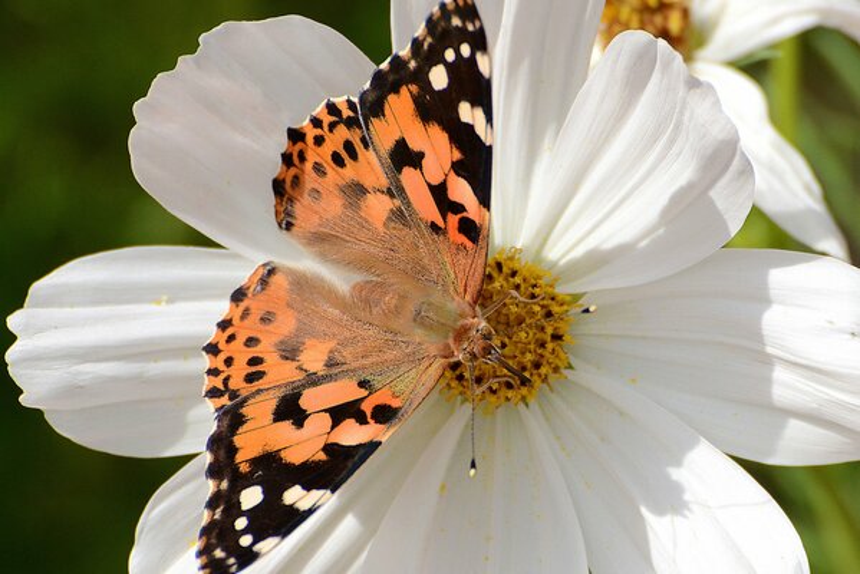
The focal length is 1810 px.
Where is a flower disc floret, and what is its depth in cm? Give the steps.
Pixel: (517, 333)
Edge pixels: (493, 409), (539, 267)
Size in pixels = √((539 − 493)² + (409 − 267)²) = 149 px
Actual size ≈ 1.4 cm
Distance from the camera = focal length × actual size / size in pixels = 1810 × 1.4 / 149 = 17.0 cm
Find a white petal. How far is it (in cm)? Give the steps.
Pixel: (639, 172)
Edge pixels: (587, 290), (682, 63)
Size in pixels = √((682 − 587)² + (290 − 63)²) = 246 px
Actual size ≈ 2.2 cm
Distance from the camera = focal length × actual size / size in pixels = 1810 × 2.2 / 246 = 16.2 cm
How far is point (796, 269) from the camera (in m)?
0.164
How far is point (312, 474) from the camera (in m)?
0.155
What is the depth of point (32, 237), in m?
0.232
